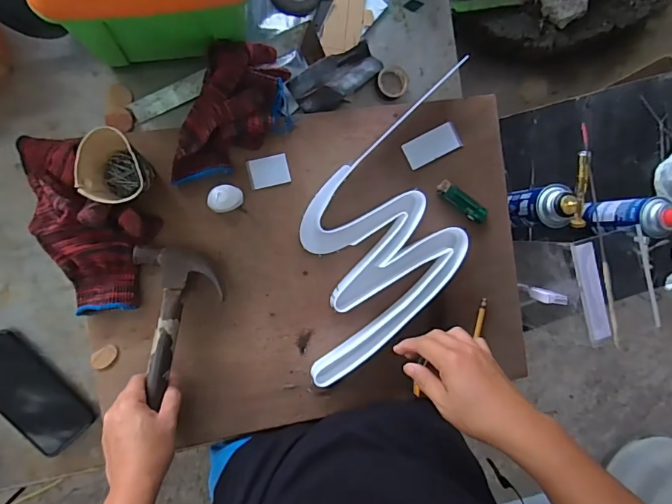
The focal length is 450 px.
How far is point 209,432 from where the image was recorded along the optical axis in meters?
0.610

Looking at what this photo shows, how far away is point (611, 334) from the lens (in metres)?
0.660

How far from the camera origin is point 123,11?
419 mm

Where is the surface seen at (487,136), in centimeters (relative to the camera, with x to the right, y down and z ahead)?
(21.6, -16.5, 64.5)

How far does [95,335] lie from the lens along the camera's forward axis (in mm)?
575

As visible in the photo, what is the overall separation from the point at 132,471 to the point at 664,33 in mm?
1920

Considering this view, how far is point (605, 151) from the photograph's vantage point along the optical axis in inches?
36.57

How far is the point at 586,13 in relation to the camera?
4.368 feet

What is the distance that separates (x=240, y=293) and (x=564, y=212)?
1.625 ft

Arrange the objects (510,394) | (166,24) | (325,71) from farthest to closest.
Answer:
(325,71) > (166,24) > (510,394)

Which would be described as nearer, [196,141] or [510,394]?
[510,394]

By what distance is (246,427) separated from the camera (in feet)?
2.011

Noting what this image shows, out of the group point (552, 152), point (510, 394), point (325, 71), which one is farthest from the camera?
point (552, 152)

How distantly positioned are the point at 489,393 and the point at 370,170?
322 mm

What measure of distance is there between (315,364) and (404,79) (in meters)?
0.417

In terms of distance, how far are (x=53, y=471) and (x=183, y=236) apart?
360 mm

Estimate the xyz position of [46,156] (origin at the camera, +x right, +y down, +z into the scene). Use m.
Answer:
(-0.355, -0.117, 0.541)

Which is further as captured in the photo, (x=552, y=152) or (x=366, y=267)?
(x=552, y=152)

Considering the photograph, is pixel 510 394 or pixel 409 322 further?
pixel 409 322

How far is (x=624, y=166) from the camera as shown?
35.86 inches

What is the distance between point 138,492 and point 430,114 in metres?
0.590

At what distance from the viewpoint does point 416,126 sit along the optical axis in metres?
0.634

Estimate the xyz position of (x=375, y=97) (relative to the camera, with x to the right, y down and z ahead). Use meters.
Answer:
(0.055, -0.221, 0.642)
